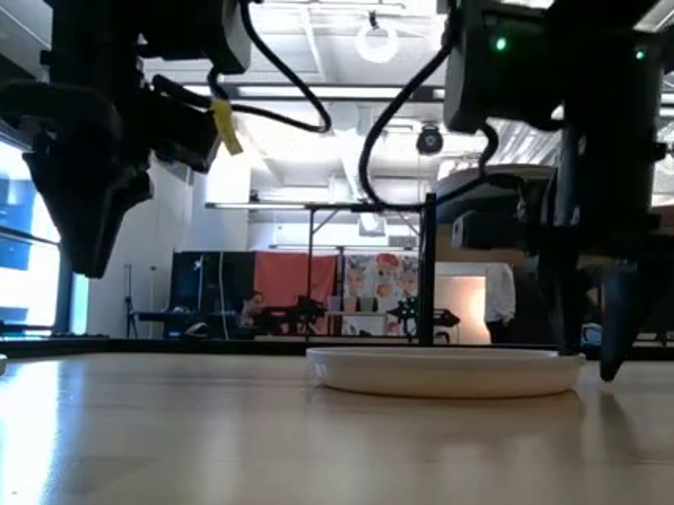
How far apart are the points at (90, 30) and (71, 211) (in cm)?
12.3
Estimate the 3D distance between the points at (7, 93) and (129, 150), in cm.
11.3
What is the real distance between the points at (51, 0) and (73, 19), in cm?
5.9
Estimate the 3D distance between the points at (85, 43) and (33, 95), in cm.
9.2
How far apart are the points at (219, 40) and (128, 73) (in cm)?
6.7
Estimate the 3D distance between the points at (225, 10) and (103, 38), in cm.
8.6
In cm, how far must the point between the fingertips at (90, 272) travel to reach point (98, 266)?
1.4
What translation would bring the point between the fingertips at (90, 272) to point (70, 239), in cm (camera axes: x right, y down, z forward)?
0.0, -2.1, -2.2
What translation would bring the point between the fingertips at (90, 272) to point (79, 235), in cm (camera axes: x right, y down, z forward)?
0.5, -2.4, -2.1
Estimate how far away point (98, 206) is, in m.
0.34
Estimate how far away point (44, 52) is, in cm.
33.7
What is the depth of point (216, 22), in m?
0.34
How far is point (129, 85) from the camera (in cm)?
35.1
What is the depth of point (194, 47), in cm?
35.8
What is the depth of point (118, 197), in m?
0.38
